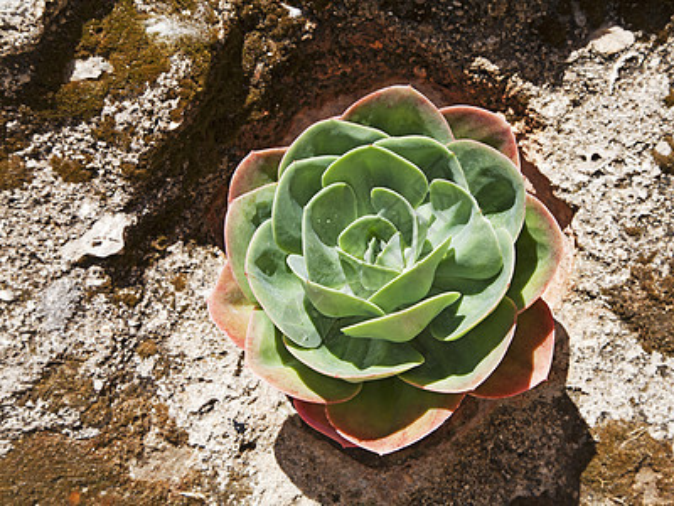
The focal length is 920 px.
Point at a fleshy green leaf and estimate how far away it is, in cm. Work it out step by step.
Location: (356, 356)
Edges: (287, 348), (423, 360)
Span in pixels = √((423 - 287)² + (360 - 348)²) = 137 px
True span ≈ 5.2 cm
Depth = focal length · true span / span in pixels = 920 · 5.2 / 137 = 34.9 cm
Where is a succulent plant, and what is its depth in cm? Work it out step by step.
Location: (388, 269)
Edges: (310, 424), (472, 107)
Span in pixels = √((472 - 310)² + (424 - 107)²) = 356 px
True span ≈ 13.7 cm
Depth = focal length · true span / span in pixels = 920 · 13.7 / 356 = 35.4 cm
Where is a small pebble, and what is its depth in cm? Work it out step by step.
Location: (612, 41)
Edges: (592, 46), (634, 34)
Span in pixels = √((634 - 592)² + (46 - 34)²) = 44 px
True span ≈ 1.9 cm
Depth = focal length · true span / span in pixels = 920 · 1.9 / 44 = 39.7 cm
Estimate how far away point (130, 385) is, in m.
0.383
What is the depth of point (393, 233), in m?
0.357
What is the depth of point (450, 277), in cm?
35.8
